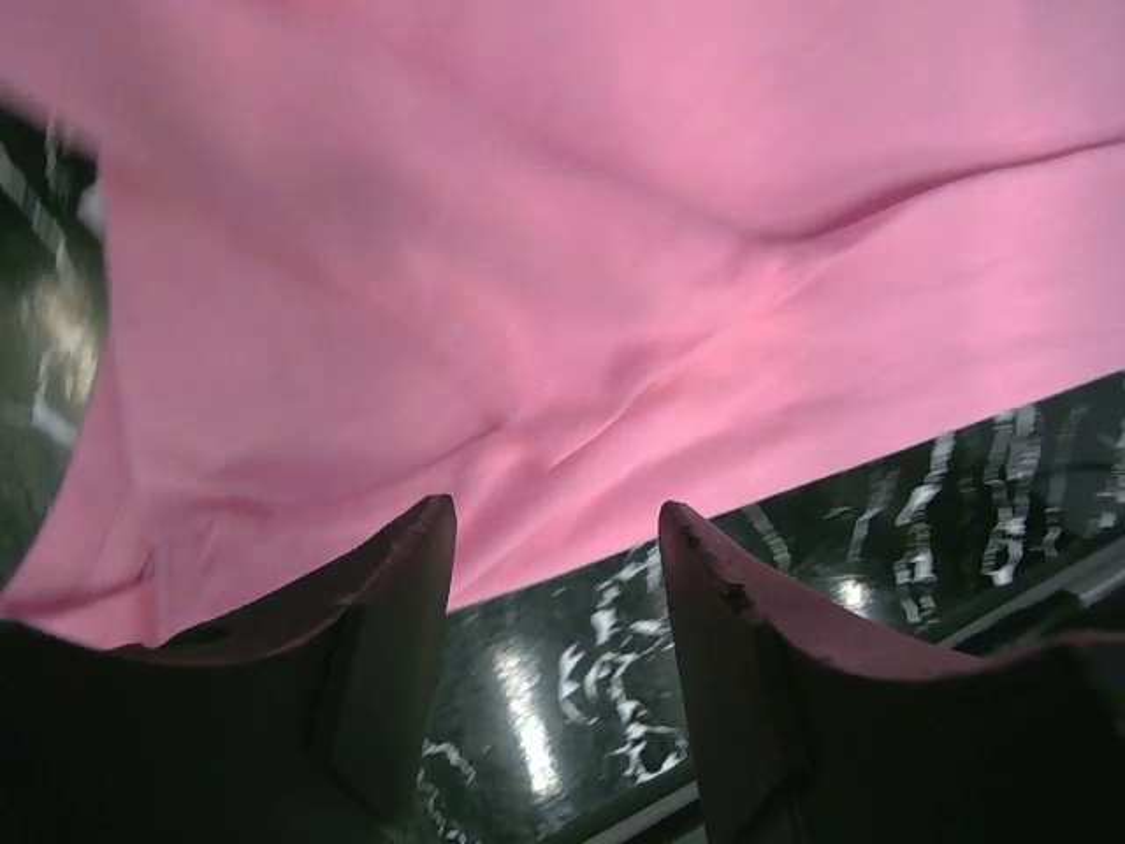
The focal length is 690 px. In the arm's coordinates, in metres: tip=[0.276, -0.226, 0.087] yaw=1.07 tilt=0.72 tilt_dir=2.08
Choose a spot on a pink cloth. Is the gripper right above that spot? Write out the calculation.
Pink cloth: pixel (568, 264)
Going straight down, the gripper lands at: (468, 441)
Offset right in the picture ≈ 0.031 m
Offset up in the picture ≈ 0.051 m
Picture right, in the arm's axes = (cos(yaw), sin(yaw)) = (cos(1.07), sin(1.07)) = (0.480, 0.877)
Picture up, in the arm's axes = (-sin(yaw), cos(yaw)) = (-0.877, 0.480)
Move = offset right × picture right + offset up × picture up = 0.031 × (0.480, 0.877) + 0.051 × (-0.877, 0.480) = (-0.030, 0.052) m
New position = tip + move = (0.276, -0.226) + (-0.030, 0.052) = (0.246, -0.174) m
Length of the move = √((-0.030)² + 0.052²) = 0.060 m
Lined up (within 0.02 m)? 0.060 ≥ 0.02, so no
